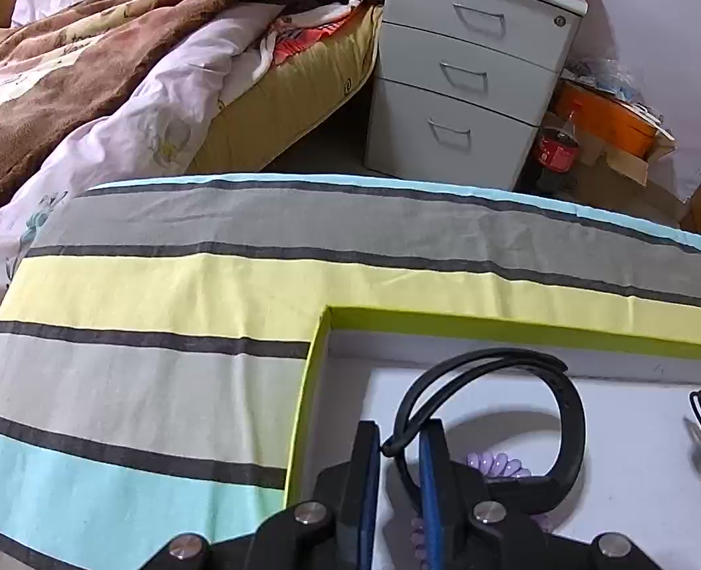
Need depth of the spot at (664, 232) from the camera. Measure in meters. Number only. 0.235
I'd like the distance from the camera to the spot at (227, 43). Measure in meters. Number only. 0.521
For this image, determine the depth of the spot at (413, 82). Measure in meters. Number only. 0.824
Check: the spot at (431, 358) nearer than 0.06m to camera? nope
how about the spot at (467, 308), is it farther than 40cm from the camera nope
